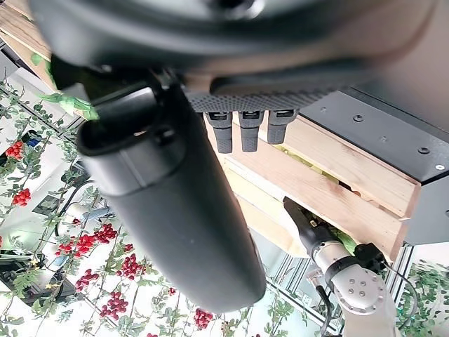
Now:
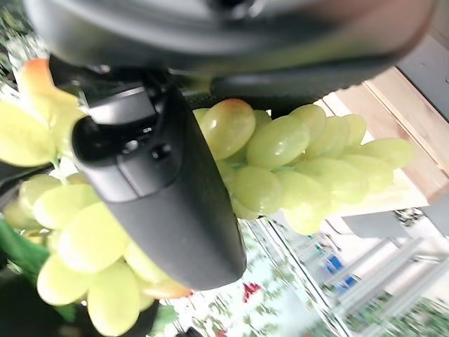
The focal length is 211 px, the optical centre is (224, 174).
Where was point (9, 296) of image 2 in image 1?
out of view
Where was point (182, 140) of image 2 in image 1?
on the gripper
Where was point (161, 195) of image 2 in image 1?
moved
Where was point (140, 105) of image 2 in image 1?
moved
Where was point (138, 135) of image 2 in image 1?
moved
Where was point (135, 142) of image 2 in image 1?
moved
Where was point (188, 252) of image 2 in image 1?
moved
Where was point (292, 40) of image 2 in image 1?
on the gripper
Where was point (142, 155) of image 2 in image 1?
moved
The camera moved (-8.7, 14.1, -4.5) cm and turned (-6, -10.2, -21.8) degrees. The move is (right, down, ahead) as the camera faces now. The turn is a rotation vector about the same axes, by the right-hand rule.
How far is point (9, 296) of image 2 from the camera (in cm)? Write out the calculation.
Same point in image 1: out of view, so can't triangulate
Estimated depth ≈ 11.9 cm
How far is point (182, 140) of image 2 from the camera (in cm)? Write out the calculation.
Same point in image 1: it moves with the camera, so can't triangulate
Estimated depth ≈ 5.9 cm
